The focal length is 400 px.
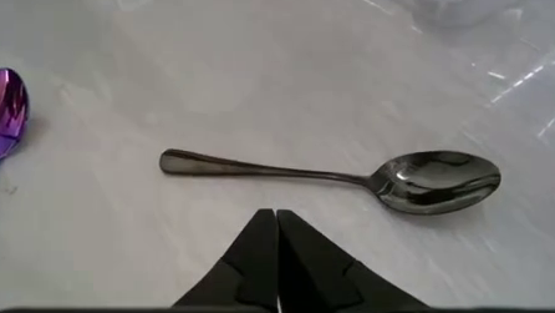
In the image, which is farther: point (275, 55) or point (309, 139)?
point (275, 55)

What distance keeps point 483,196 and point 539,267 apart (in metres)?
0.046

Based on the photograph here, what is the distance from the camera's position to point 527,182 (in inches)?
10.36

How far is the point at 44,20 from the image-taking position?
360 millimetres

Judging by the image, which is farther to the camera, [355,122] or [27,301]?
[355,122]

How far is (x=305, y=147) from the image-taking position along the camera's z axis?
276mm

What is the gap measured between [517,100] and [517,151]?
0.049 m

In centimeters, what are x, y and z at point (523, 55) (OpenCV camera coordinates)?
(19.2, -7.9, 33.6)

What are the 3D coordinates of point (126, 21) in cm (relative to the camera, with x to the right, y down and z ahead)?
(-13.9, -12.3, 35.8)

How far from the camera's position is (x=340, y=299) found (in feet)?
0.204

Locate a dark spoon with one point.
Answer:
(334, 175)

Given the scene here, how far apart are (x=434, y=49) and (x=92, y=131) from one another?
27.5 cm

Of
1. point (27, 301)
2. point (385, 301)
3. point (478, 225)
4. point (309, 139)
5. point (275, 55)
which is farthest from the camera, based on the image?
point (275, 55)

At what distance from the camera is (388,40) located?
34.5 cm

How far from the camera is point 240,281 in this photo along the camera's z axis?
0.066 meters

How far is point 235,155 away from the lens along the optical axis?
0.890 ft

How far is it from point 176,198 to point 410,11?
0.266 meters

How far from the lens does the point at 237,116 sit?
11.47 inches
